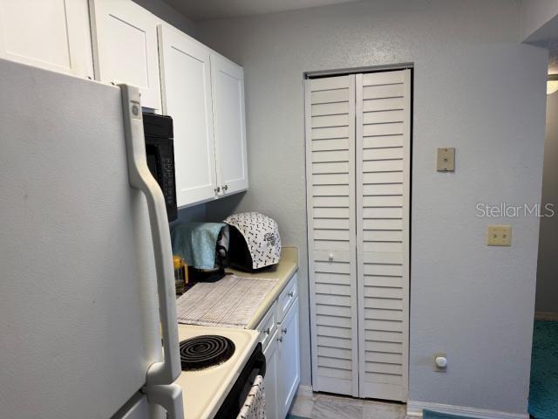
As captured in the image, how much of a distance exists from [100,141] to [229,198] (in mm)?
1873

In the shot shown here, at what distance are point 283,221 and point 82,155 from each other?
6.07 ft

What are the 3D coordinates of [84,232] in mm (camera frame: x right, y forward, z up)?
(-258, 510, -31)

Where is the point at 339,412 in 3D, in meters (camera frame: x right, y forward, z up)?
(0.36, 2.27, -1.20)

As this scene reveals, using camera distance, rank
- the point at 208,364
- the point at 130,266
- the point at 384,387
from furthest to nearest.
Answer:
1. the point at 384,387
2. the point at 208,364
3. the point at 130,266

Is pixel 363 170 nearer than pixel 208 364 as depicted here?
No

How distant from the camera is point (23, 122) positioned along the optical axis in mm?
427

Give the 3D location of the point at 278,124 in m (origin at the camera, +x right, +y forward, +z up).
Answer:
(0.00, 2.26, 0.50)

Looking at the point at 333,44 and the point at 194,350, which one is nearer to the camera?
the point at 194,350

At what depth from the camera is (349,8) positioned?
208 centimetres

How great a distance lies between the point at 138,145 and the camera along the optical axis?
0.61m

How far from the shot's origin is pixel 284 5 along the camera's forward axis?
2.08 metres

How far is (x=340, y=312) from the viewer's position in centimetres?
233

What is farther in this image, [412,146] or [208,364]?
[412,146]

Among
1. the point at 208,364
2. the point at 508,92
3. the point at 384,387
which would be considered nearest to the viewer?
the point at 208,364

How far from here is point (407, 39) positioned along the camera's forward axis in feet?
6.61

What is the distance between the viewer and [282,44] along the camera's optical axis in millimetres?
2193

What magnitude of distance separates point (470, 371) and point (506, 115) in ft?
4.57

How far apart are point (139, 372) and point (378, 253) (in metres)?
1.78

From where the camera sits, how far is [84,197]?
1.68 ft

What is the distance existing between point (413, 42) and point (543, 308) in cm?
262

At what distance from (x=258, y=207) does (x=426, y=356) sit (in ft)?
4.28

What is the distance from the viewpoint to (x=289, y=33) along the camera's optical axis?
217 centimetres
